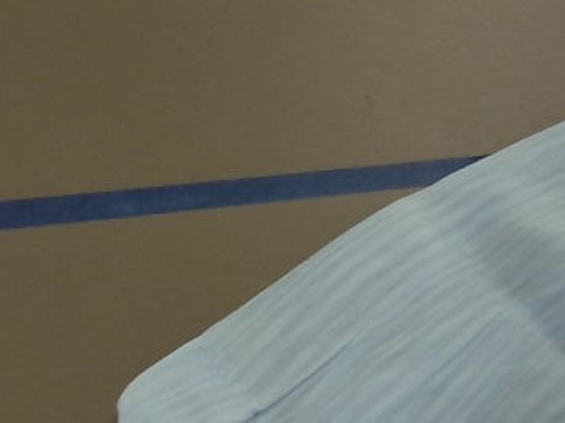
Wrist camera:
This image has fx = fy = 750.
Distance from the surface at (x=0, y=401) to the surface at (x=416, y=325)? ~113 mm
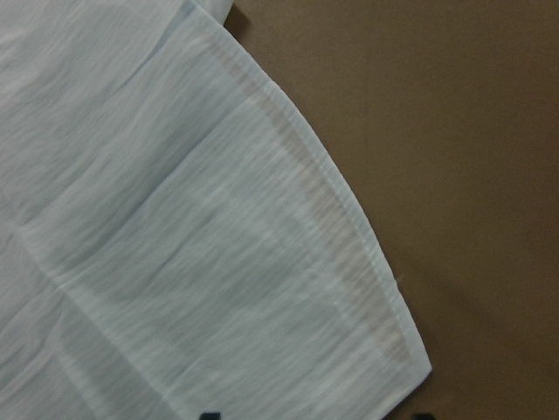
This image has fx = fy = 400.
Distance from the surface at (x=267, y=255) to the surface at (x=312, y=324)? ~38 mm
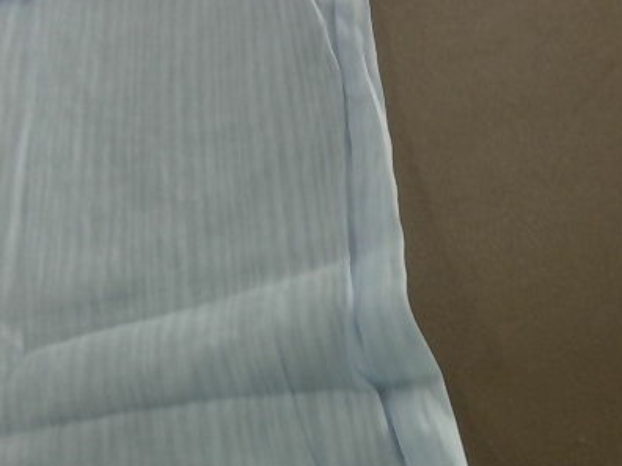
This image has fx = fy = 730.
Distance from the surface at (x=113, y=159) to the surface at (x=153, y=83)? ~35 mm
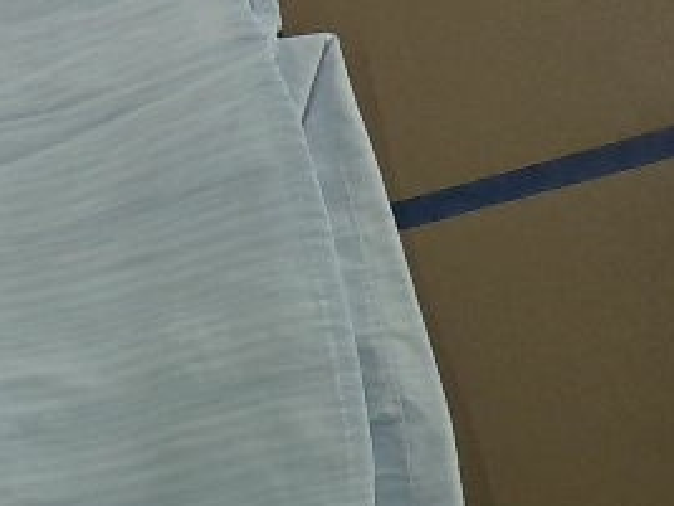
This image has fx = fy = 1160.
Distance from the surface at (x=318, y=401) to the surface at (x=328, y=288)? ~36 mm
